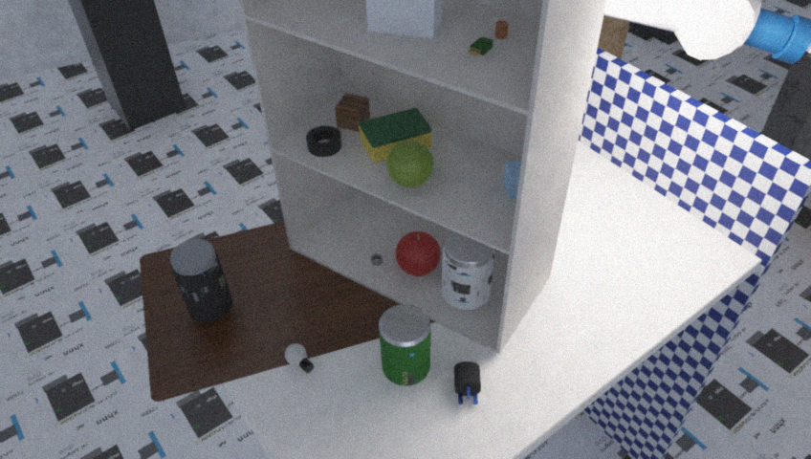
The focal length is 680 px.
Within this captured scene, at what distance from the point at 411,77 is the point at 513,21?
22.9 centimetres

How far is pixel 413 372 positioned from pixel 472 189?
10.97 inches

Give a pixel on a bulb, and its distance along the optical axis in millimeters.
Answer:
[298,357], 1023 millimeters

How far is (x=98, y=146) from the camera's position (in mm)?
2786

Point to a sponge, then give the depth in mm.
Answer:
[393, 132], 1016 mm

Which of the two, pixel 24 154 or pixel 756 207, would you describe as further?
pixel 24 154

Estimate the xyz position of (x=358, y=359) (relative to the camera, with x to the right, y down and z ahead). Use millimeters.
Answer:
(-73, 201, 1051)

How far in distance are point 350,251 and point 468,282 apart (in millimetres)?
250

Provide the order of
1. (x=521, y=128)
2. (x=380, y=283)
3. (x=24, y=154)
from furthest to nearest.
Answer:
(x=24, y=154)
(x=380, y=283)
(x=521, y=128)

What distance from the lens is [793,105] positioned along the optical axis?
80.80 inches

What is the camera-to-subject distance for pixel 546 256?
1.070m

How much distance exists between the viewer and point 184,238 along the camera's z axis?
94.81 inches

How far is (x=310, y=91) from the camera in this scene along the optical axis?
107.6 cm

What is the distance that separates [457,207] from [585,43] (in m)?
0.279

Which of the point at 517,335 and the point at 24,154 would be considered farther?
the point at 24,154

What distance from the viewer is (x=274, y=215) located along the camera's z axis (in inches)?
97.68

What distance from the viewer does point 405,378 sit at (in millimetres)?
996

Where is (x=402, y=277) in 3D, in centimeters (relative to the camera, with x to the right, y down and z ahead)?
(-0.6, 8.2, 115.6)

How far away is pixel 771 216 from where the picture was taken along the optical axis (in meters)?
1.123
